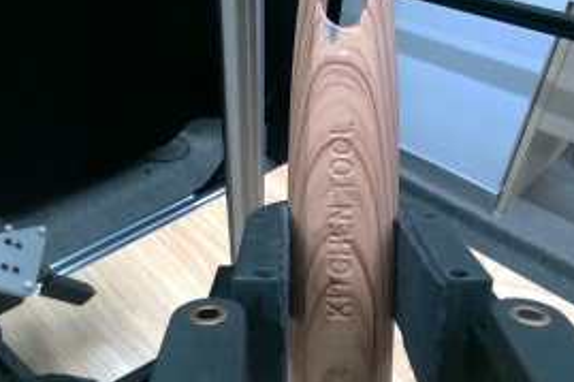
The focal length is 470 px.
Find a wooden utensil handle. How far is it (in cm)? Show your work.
Position in the image: (342, 141)
Endpoints: (291, 210), (395, 210)
Size in pixels = 395 - 291 = 104 px
Actual size ≈ 2.2 cm
Depth = focal length * actual size / size in pixels = 470 * 2.2 / 104 = 9.9 cm
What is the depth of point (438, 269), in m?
0.076
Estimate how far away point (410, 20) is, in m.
1.477
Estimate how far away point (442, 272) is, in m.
0.074
